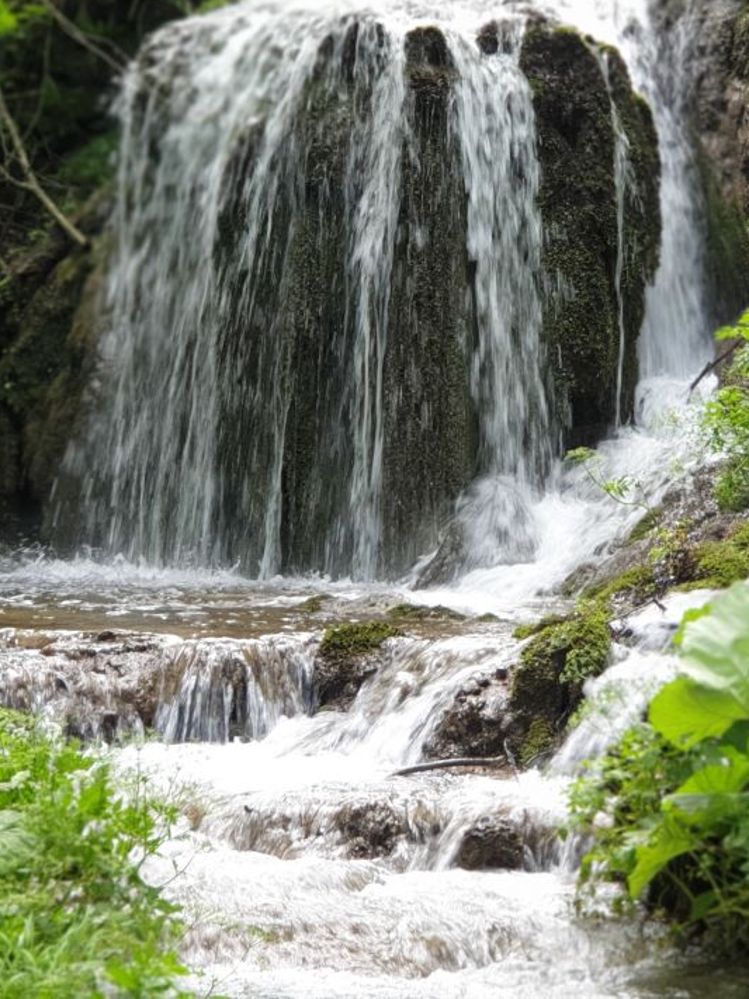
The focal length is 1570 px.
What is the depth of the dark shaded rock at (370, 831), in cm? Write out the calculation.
Edges: (333, 826), (408, 826)
Physical span ≈ 26.8 cm
Apparent span = 408 - 333 = 75 px
Distance from the camera = focal length × physical span / apparent span = 1570 × 26.8 / 75 = 561.0 cm
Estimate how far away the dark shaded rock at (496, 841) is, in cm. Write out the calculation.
Edges: (454, 852), (531, 851)
Physical span ≈ 26.0 cm
Apparent span = √((531 - 454)² + (852 - 851)²) = 77 px
Distance from the camera = focal length × physical span / apparent span = 1570 × 26.0 / 77 = 530.1 cm
